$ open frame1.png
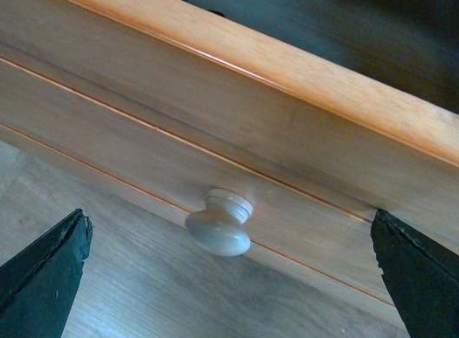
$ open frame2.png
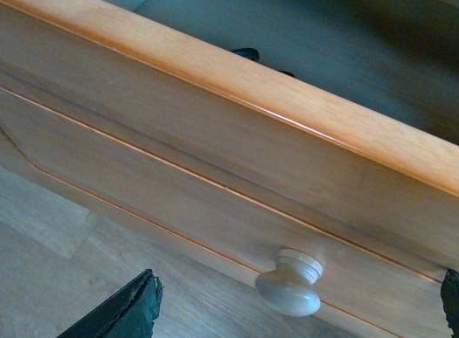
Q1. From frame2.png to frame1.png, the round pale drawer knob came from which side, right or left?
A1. right

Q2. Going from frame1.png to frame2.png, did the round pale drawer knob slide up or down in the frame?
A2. down

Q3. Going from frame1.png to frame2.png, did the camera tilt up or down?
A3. up

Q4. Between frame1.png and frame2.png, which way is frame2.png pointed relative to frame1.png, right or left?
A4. left

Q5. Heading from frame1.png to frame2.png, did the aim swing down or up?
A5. up

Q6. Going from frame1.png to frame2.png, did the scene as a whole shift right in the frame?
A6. yes

